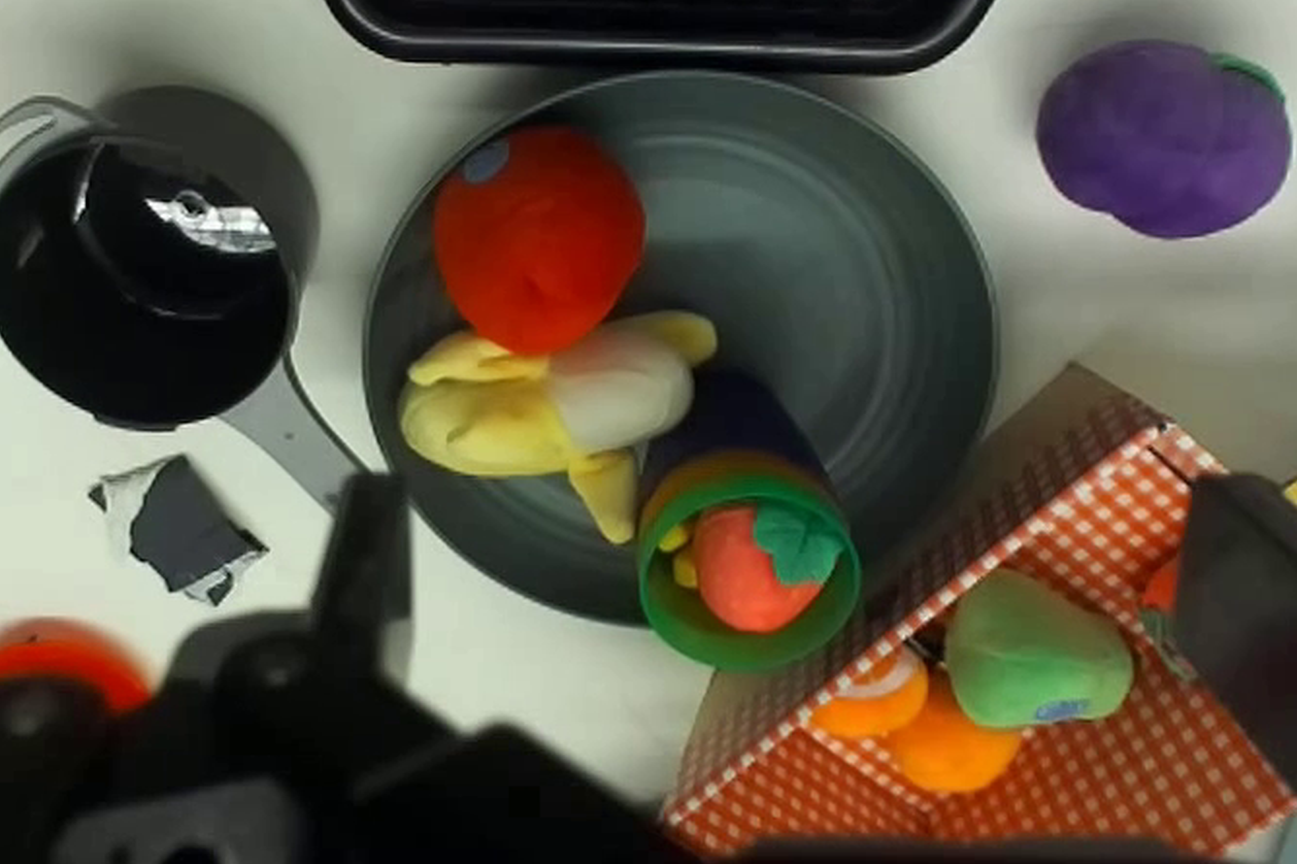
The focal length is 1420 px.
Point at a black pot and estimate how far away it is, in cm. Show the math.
Pixel: (142, 193)
Edge pixels: (0, 333), (301, 283)
Size in pixels = sqrt((301 - 0)**2 + (333 - 283)**2) = 305 px
Physical size ~ 11.7 cm
Distance = focal length * physical size / size in pixels = 1420 * 11.7 / 305 = 54.5 cm
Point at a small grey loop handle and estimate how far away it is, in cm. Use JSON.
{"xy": [65, 119], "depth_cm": 49.2}
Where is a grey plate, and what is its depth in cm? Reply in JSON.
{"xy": [806, 226], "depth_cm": 56.3}
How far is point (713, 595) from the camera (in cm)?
51.2
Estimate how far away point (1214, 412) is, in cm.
59.6
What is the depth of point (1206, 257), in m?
0.565
